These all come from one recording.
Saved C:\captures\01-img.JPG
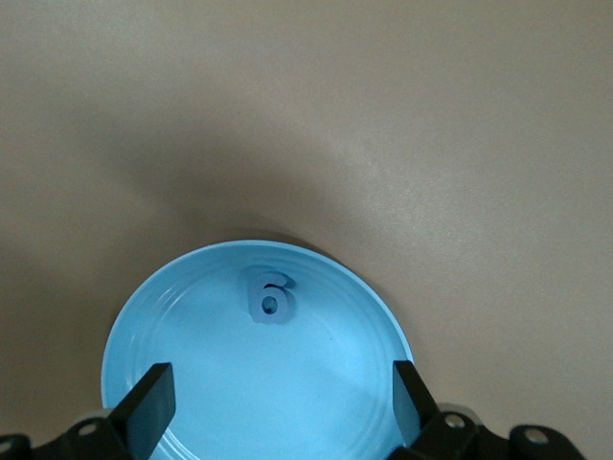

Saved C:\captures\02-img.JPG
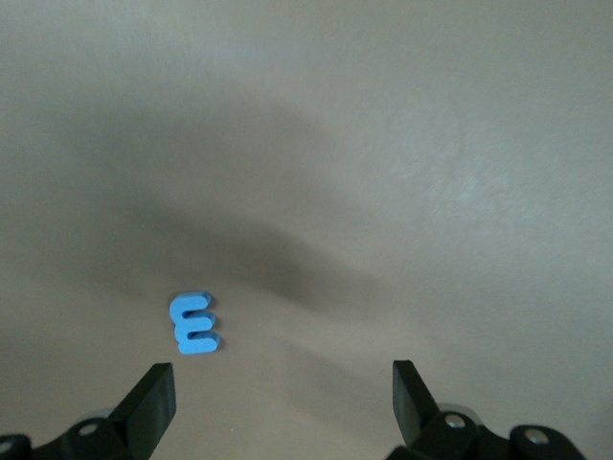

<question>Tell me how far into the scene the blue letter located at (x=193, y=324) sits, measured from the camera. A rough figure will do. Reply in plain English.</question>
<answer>Roughly 0.22 meters.</answer>
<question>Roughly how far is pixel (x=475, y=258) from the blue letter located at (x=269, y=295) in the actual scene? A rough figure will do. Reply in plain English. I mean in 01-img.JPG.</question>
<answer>About 0.13 meters, straight-line.</answer>
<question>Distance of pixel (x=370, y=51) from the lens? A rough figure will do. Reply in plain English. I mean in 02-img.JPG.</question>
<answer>It's 0.19 meters away.</answer>
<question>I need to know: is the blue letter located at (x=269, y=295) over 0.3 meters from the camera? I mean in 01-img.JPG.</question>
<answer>no</answer>
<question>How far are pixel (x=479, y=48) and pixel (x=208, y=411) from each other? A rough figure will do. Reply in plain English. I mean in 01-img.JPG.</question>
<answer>I'd say 0.29 meters.</answer>
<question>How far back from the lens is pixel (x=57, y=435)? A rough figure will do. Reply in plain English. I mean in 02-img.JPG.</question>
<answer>It's roughly 0.25 meters from the lens.</answer>
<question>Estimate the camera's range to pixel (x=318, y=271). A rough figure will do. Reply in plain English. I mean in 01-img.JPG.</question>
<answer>It's about 0.23 meters away.</answer>
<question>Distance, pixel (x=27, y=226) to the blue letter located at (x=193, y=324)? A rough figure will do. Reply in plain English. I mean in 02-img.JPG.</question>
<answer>Estimated: 0.12 meters.</answer>
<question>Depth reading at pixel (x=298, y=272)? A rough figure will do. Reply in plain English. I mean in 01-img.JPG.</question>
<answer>0.23 meters.</answer>
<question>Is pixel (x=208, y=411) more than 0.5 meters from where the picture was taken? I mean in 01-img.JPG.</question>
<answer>no</answer>
